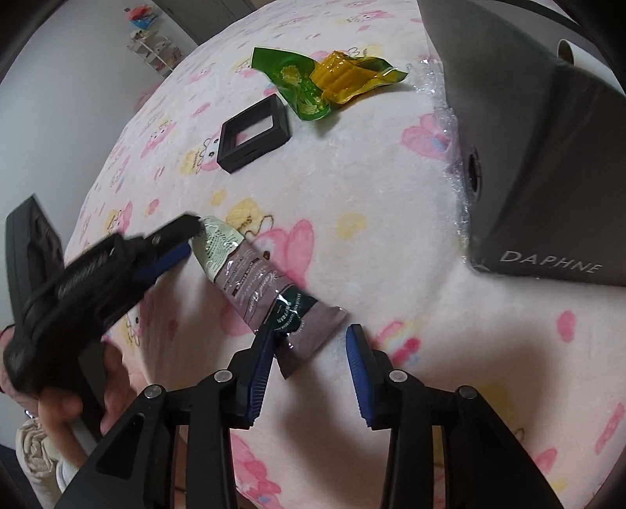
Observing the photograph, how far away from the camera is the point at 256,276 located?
0.13 meters

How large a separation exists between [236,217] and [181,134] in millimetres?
224

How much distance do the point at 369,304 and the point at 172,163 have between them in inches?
11.37

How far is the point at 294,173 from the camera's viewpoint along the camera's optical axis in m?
0.16

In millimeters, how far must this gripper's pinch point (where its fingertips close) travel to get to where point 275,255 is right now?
52

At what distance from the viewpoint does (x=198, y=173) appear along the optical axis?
0.22 metres

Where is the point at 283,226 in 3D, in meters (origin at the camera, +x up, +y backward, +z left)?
(0.026, -0.150, 0.016)

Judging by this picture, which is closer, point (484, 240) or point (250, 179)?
point (484, 240)

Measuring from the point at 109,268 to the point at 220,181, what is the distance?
0.424 ft

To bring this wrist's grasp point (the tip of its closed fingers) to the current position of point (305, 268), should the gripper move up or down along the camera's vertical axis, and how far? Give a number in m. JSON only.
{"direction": "up", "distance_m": 0.036}

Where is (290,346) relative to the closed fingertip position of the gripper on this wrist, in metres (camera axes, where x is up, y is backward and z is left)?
(-0.004, 0.011, 0.011)

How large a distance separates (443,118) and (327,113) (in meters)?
0.09

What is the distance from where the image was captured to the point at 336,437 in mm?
100

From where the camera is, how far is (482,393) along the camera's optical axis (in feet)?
0.27

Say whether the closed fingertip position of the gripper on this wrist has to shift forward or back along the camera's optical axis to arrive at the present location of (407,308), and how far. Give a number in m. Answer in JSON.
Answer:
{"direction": "back", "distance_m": 0.022}

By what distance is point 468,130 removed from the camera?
8.5 centimetres

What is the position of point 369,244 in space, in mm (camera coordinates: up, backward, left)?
(12, -124, -32)

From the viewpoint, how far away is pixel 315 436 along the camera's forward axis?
0.10 m

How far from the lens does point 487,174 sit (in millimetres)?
69

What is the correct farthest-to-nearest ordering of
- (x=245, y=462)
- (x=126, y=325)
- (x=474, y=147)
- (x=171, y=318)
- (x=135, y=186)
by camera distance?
(x=135, y=186) > (x=126, y=325) > (x=171, y=318) > (x=245, y=462) > (x=474, y=147)

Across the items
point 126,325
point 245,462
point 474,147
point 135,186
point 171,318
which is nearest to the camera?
point 474,147

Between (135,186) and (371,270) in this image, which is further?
(135,186)

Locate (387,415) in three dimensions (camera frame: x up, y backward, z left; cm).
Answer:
(-4.5, -6.1, -2.4)

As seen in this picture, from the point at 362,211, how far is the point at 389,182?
0.03 m

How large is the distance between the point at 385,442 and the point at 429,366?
0.04m

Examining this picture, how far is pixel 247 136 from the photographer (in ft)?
0.67
